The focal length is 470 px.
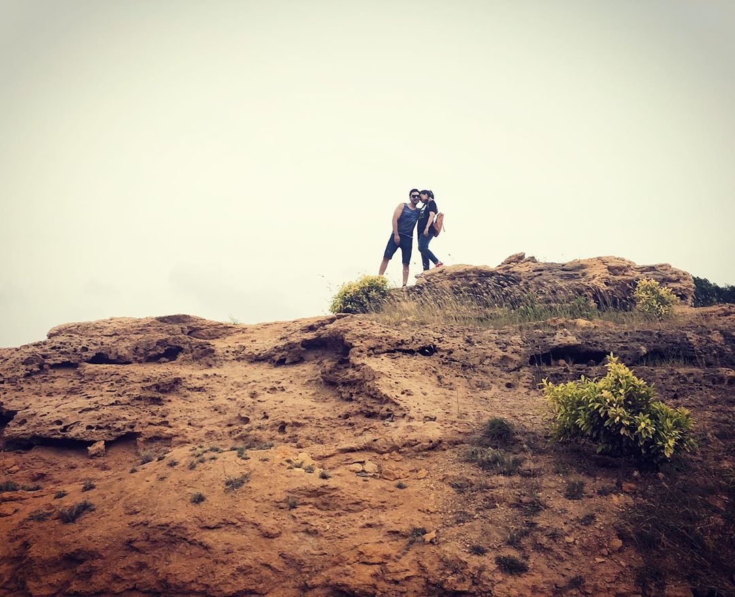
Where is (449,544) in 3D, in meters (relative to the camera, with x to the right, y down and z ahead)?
(0.86, 2.58, 4.89)

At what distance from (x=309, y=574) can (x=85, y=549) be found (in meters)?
2.60

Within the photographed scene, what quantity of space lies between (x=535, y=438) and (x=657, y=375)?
8.69ft

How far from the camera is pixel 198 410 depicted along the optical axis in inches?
334

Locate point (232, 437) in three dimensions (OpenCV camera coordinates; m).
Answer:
(-2.19, 2.26, 7.56)

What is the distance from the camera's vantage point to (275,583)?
471 centimetres

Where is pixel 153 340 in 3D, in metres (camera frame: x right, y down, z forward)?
(-4.81, 0.93, 10.45)

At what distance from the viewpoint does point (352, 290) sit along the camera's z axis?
12359 millimetres

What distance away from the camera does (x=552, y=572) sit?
14.5 feet

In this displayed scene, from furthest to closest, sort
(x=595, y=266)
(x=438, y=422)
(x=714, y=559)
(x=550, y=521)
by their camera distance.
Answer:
(x=595, y=266) > (x=438, y=422) > (x=550, y=521) > (x=714, y=559)

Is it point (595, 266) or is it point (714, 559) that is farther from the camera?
point (595, 266)

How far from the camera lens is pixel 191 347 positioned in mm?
10359

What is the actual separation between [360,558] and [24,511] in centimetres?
443

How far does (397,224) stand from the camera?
14.0 metres

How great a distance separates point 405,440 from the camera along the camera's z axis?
6551 millimetres

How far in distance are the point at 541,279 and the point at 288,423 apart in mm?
8059

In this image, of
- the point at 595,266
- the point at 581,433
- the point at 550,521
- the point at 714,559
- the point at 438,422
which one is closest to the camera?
the point at 714,559

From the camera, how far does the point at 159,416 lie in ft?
26.9

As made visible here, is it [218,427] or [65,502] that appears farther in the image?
[218,427]

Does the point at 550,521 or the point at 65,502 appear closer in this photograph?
the point at 550,521

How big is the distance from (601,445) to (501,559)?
1.95 m

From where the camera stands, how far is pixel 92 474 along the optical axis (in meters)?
7.03

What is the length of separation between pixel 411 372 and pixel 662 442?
3.95m
